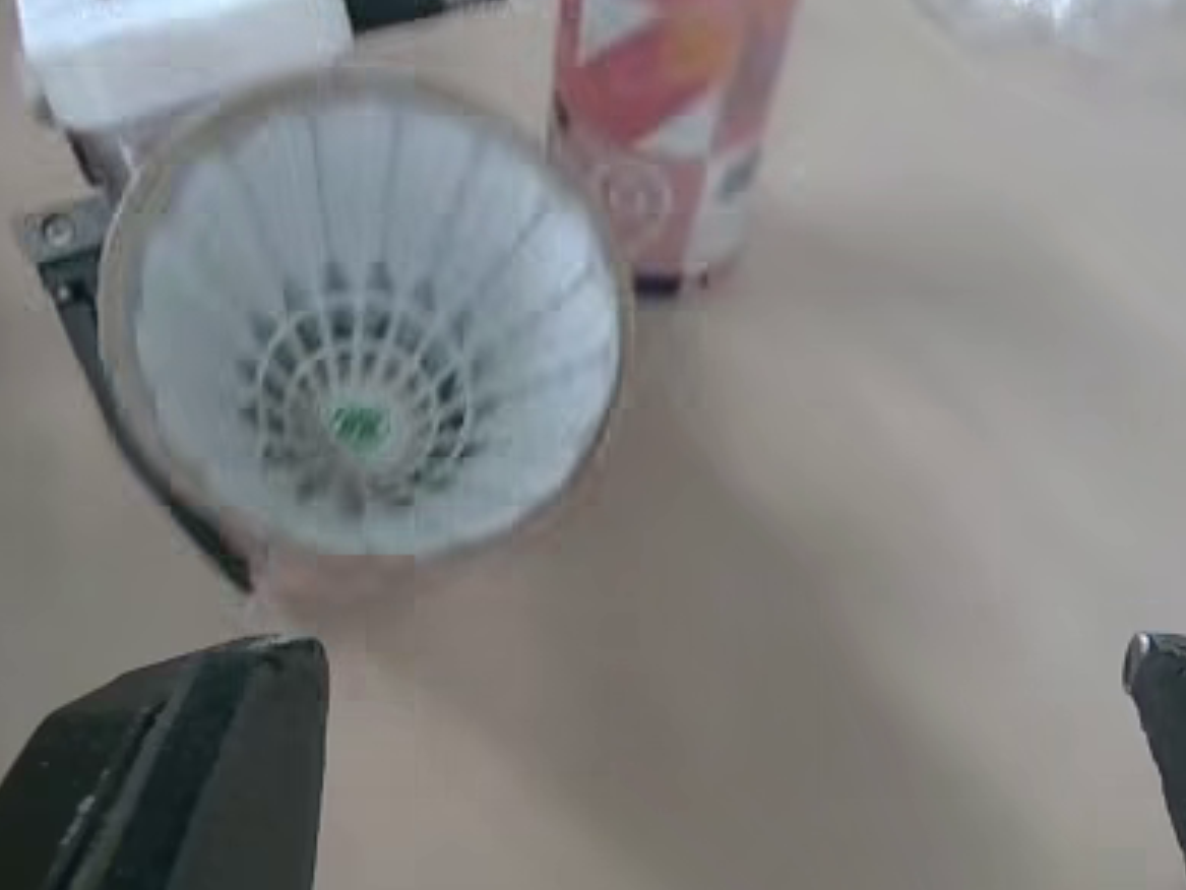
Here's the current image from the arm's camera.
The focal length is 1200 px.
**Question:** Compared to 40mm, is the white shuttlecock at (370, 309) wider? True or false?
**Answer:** true

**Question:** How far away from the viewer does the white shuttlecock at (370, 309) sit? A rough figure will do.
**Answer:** ~177mm

